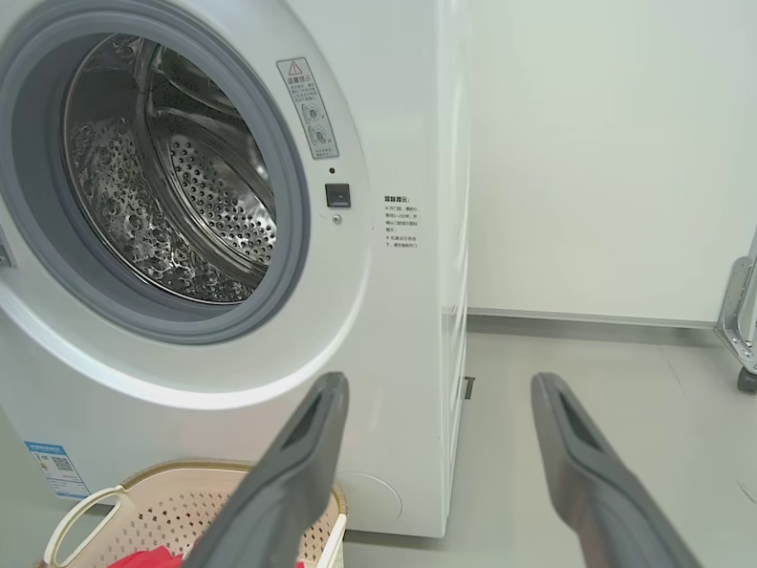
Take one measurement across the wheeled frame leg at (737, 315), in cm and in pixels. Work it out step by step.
Actual size ≈ 23.9 cm
Edge pixels: (731, 274), (748, 391)
Apparent size = √((748 - 731)² + (391 - 274)²) = 118 px
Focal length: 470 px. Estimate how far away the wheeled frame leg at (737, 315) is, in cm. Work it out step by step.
Depth = focal length × actual size / apparent size = 470 × 23.9 / 118 = 95.2 cm
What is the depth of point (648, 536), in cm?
6.3
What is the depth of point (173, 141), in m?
0.731
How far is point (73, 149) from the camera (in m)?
0.500
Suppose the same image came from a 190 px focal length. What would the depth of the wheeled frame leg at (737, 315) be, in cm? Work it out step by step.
Depth = focal length × actual size / apparent size = 190 × 23.9 / 118 = 38.5 cm
